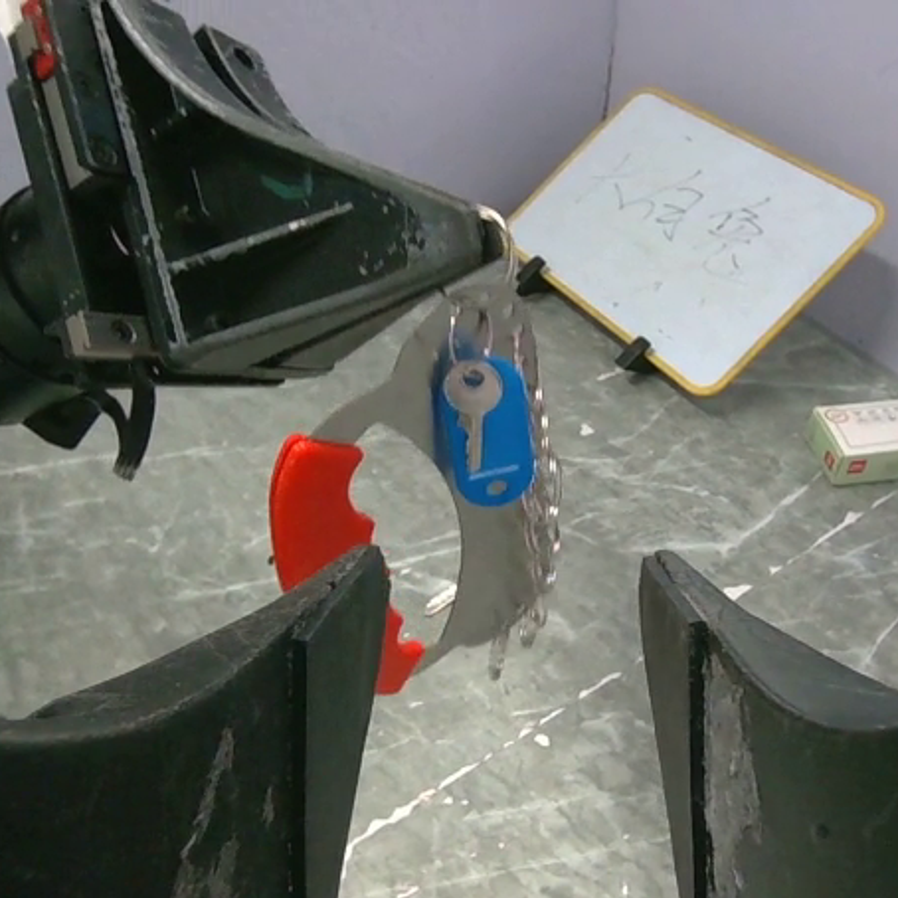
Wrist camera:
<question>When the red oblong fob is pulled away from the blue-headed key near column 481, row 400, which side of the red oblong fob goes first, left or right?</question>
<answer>left</answer>
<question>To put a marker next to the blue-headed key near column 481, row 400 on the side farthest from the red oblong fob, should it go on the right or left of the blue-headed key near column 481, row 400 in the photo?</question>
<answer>right</answer>
